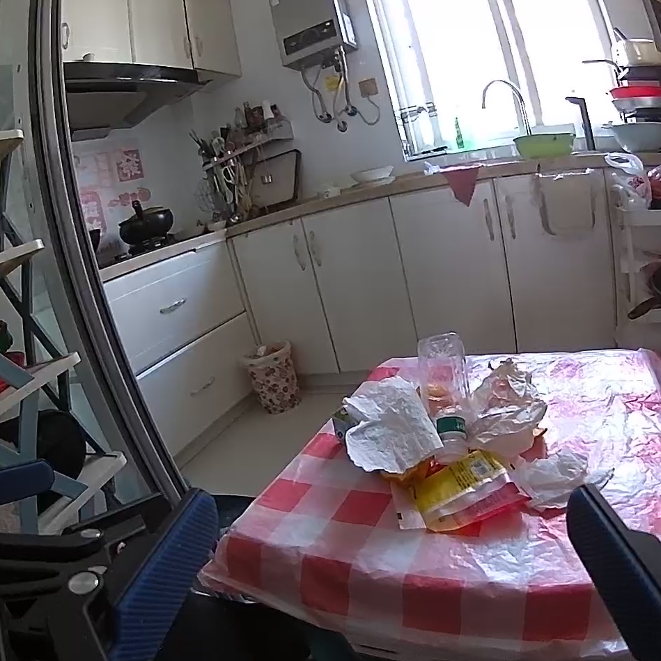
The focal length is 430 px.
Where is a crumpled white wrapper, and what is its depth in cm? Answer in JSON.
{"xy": [391, 429], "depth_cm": 49.1}
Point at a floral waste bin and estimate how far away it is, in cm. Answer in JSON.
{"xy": [272, 376], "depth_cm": 168.3}
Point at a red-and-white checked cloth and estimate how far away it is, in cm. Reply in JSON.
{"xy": [363, 554], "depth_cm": 39.1}
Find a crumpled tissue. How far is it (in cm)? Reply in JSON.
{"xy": [551, 474], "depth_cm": 41.3}
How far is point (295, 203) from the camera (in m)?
1.981
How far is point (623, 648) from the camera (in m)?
0.243
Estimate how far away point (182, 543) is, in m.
0.089
